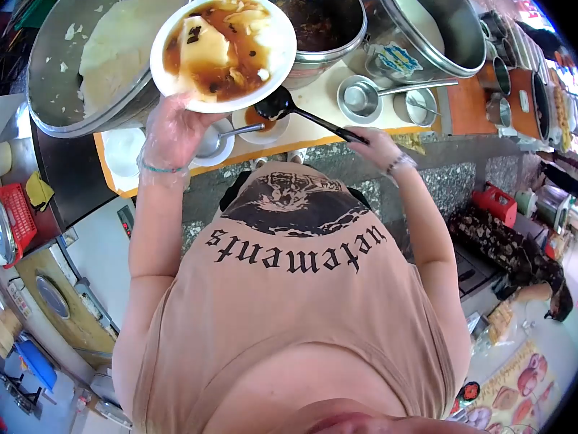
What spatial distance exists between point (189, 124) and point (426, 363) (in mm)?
372

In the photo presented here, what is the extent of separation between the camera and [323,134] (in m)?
0.71

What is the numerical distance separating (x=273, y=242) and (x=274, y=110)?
0.39m

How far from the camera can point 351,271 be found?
0.21 metres

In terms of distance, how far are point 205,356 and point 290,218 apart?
0.17 meters

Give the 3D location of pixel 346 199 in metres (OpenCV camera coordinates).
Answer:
(0.075, -0.023, 0.285)

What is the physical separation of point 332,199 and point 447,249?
0.25m

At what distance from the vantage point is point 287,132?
2.187 ft

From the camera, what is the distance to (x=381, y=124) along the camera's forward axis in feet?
2.49

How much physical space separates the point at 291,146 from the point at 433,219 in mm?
514

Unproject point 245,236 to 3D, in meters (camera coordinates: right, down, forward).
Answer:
(-0.045, 0.020, 0.226)

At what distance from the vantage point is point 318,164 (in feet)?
4.49

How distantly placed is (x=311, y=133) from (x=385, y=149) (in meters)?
0.37

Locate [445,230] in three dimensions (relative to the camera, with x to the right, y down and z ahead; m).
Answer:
(0.291, 0.023, 0.337)

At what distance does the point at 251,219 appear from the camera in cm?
24.5

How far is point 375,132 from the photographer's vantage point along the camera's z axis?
39.5cm

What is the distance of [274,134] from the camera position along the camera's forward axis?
670mm

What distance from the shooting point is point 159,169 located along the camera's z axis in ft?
0.77
